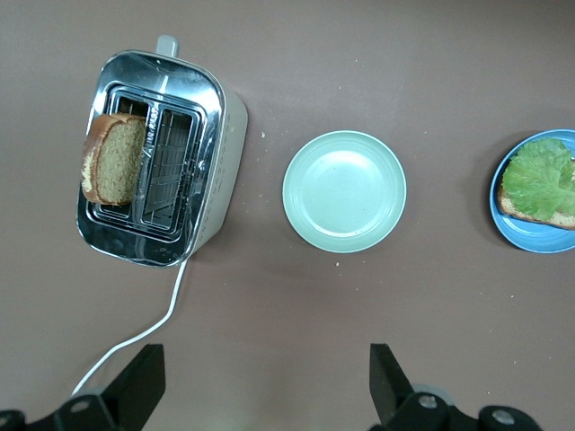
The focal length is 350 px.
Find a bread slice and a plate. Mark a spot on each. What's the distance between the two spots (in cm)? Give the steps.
Bread slice: at (114, 141), depth ≈ 37.5 cm
Plate: at (344, 181), depth ≈ 57.6 cm
Offset in the image plane ≈ 28.1 cm
Depth offset = 57.6 - 37.5 = 20.1 cm
Distance = √(offset in the image plane² + depth offset²) = √(28.1² + 20.1²) = 34.5 cm
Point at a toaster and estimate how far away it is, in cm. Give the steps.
Location: (196, 120)
Edge pixels: (137, 263), (182, 60)
Span in pixels = √((182 - 137)² + (263 - 60)²) = 208 px
Physical span ≈ 24.5 cm
Depth = focal length · physical span / span in pixels = 350 · 24.5 / 208 = 41.2 cm
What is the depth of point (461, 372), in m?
0.637
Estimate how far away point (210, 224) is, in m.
0.486
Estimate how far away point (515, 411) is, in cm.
9.6
